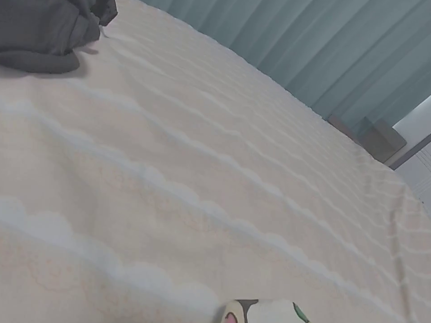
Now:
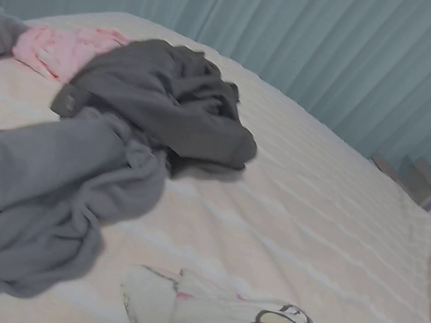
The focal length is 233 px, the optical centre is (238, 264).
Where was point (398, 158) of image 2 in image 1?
[357, 121]
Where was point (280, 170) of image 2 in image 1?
[163, 79]
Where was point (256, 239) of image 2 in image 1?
[48, 129]
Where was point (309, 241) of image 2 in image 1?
[172, 144]
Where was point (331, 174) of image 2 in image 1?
[256, 104]
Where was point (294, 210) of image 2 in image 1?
[160, 111]
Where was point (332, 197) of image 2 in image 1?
[248, 119]
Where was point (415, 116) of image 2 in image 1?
[373, 75]
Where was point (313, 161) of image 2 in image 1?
[232, 87]
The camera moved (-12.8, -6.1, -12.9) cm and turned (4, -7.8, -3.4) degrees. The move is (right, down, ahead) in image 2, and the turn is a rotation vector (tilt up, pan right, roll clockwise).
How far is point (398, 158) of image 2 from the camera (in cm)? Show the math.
In image 1: (357, 121)
Lens distortion: too large to triangulate
Estimated depth ≈ 137.3 cm
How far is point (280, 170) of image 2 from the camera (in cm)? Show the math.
In image 1: (163, 79)
Lens distortion: too large to triangulate
Estimated depth ≈ 40.9 cm
